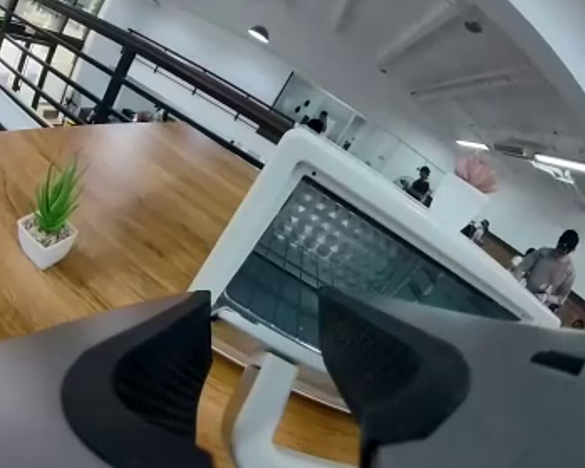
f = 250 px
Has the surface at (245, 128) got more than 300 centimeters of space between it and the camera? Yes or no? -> yes
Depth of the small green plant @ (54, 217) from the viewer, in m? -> It's roughly 0.208 meters from the lens.
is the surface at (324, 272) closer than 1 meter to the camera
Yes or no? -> yes
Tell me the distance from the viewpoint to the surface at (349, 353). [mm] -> Looks like 90 millimeters.
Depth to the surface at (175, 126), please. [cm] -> It's about 84.8 centimeters away.
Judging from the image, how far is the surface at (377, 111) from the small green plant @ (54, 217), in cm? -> Close to 555.3 centimeters.
